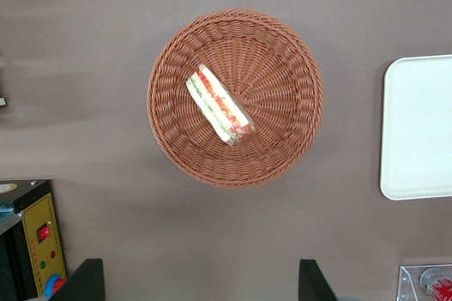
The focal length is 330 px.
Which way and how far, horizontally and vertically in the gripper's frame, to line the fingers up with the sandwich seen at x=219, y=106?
You'd move 0.1 cm right and 7.2 cm up.
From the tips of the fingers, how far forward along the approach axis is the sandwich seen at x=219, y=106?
Around 36.4 cm to go.
